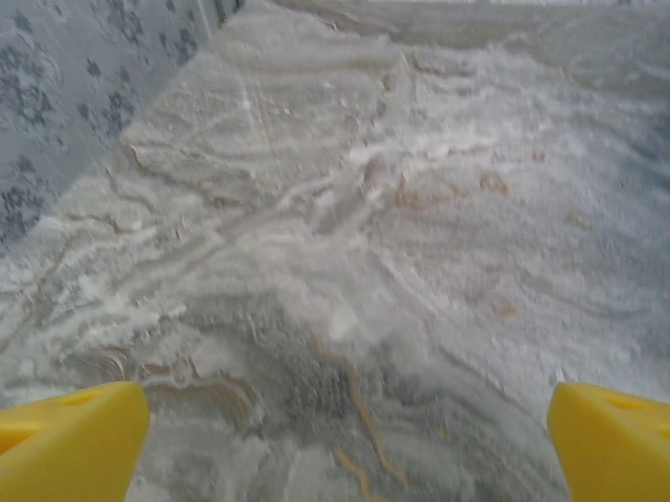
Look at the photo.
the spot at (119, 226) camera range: 21.5 cm
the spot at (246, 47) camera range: 32.9 cm
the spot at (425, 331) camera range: 16.3 cm
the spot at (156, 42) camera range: 36.6 cm
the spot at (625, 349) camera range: 15.1 cm
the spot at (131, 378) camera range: 16.2 cm
